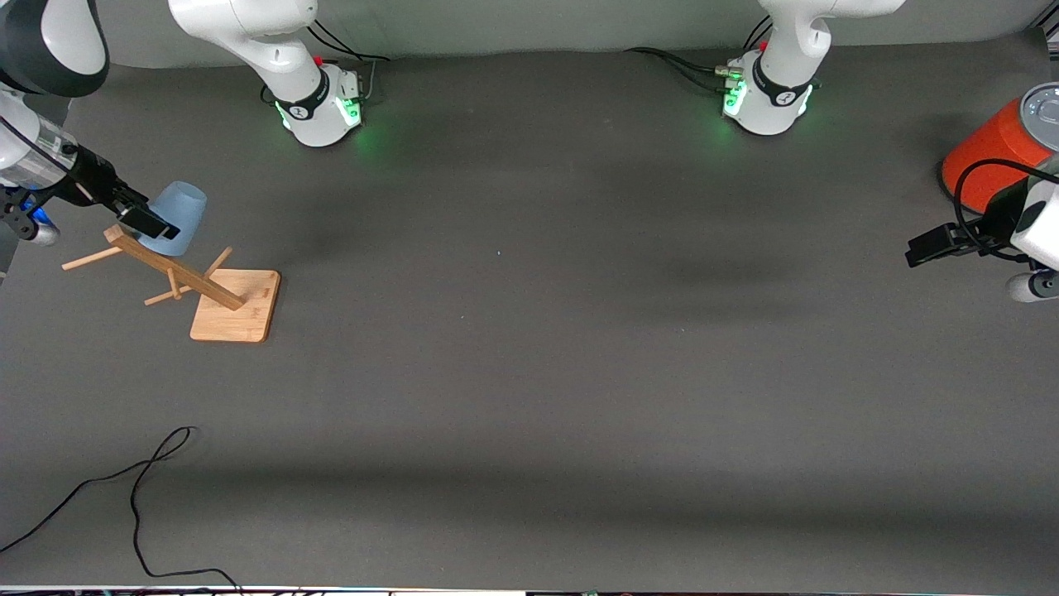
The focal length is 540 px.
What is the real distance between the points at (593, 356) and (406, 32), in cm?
89.6
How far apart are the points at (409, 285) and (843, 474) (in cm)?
90.1
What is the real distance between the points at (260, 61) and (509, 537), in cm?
100.3
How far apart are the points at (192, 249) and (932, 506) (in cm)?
154.1
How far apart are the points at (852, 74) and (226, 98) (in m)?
1.512
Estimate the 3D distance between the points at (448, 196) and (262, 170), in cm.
44.4
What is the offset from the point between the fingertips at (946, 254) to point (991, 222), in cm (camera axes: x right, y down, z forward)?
-4.1, -2.5, -11.4
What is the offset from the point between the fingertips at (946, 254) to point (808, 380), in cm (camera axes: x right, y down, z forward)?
0.1, 21.2, 34.1
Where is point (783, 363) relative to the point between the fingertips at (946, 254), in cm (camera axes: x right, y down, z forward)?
-4.0, 18.2, 35.7
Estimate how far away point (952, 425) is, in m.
0.986
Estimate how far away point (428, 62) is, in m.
1.341
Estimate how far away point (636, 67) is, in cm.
130.8
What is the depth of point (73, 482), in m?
1.025
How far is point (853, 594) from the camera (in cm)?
90.2
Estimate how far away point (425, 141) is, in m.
1.262
